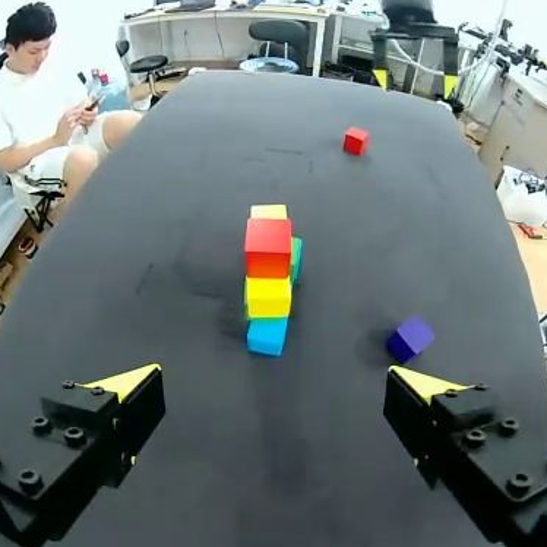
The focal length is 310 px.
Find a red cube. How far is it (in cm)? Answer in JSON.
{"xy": [266, 236], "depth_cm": 20.7}
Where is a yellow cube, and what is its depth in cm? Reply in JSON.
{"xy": [266, 294], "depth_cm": 21.4}
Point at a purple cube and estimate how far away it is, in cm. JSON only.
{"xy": [413, 338], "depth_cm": 25.4}
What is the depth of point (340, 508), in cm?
18.9
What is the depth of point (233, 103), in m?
0.572
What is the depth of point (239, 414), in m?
0.240
